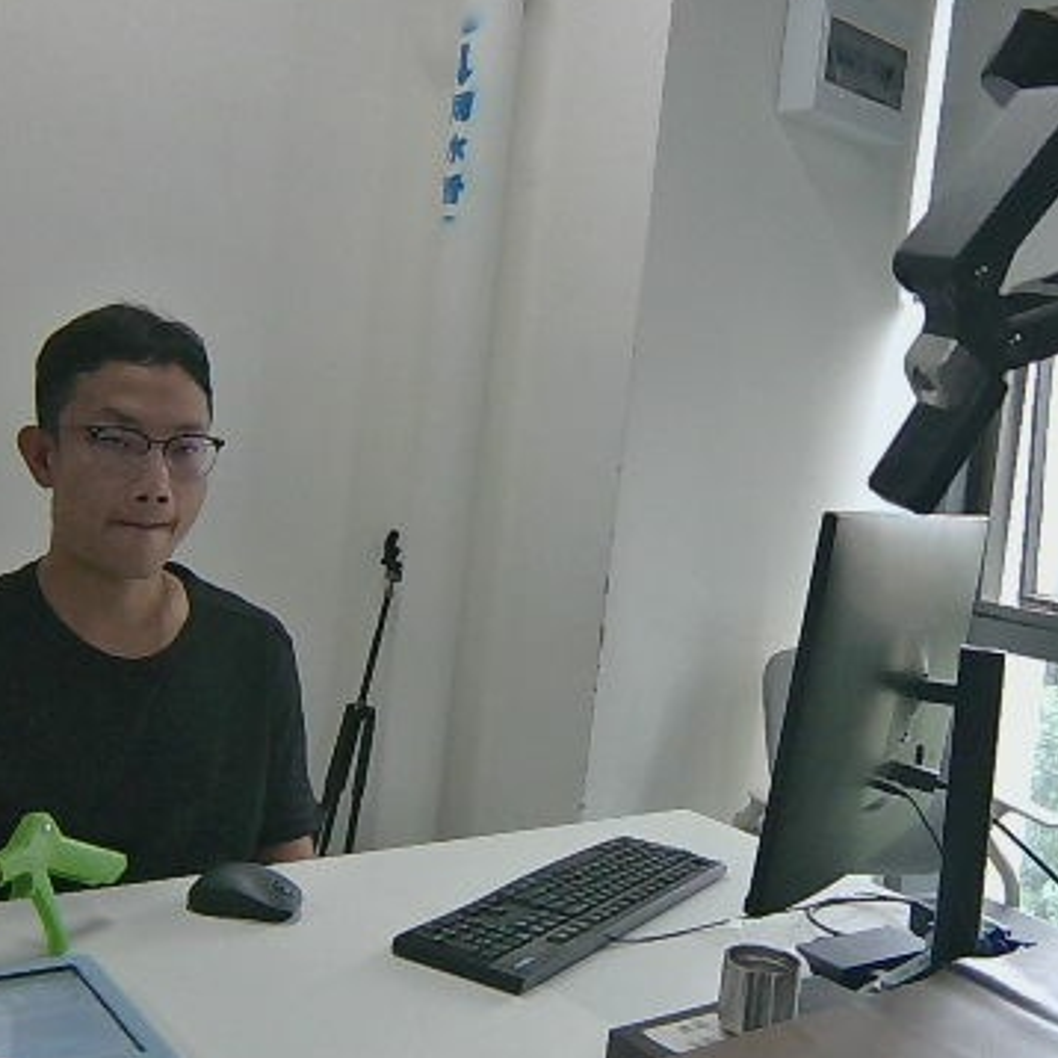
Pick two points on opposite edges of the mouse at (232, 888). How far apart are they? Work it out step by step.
Actual span ≈ 9.8 cm
Opposite edges: (194, 885), (300, 895)
Apparent span = √((300 - 194)² + (895 - 885)²) = 106 px
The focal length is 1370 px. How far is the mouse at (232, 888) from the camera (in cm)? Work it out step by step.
Distance from the camera = focal length · actual span / apparent span = 1370 · 9.8 / 106 = 126.7 cm
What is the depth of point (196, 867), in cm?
144.0
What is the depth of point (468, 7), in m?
2.674
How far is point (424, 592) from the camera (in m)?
2.737
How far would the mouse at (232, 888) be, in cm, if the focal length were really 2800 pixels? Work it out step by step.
Distance from the camera = focal length · actual span / apparent span = 2800 · 9.8 / 106 = 258.9 cm
